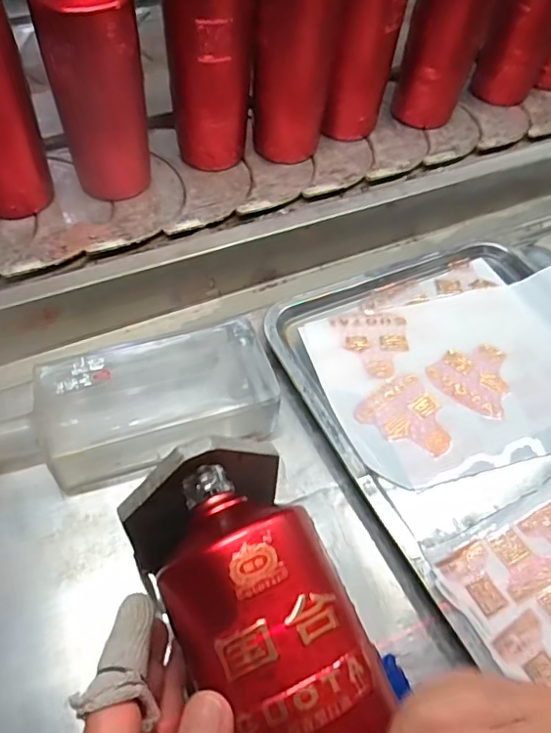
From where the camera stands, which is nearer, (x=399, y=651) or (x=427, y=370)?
(x=399, y=651)

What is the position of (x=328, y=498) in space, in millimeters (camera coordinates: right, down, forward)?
(39, 100, 413)

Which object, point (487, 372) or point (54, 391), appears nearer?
point (54, 391)

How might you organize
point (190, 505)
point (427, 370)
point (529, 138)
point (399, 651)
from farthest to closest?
point (529, 138) → point (427, 370) → point (399, 651) → point (190, 505)

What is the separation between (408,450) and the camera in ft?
1.438

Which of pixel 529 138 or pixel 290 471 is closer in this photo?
pixel 290 471

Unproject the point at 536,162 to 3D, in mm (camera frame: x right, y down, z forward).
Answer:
(309, -241, 668)

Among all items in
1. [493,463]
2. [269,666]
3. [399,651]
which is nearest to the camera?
[269,666]

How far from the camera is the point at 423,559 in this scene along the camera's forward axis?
0.370 meters

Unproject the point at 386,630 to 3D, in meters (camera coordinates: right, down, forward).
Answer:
(0.072, 0.175, 0.364)

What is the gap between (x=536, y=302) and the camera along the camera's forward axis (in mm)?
542

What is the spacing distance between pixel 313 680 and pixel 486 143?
0.639 metres

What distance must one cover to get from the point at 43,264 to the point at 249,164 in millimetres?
260

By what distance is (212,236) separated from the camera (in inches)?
20.95

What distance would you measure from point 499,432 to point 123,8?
1.514 ft

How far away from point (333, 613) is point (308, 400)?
0.718ft

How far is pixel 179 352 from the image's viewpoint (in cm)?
42.4

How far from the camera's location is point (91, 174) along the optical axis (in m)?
0.552

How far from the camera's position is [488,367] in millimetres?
495

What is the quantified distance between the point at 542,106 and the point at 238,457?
0.699 metres

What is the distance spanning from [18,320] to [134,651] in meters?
0.325

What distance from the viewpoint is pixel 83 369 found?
413mm

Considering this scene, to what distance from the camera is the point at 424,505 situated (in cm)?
40.9
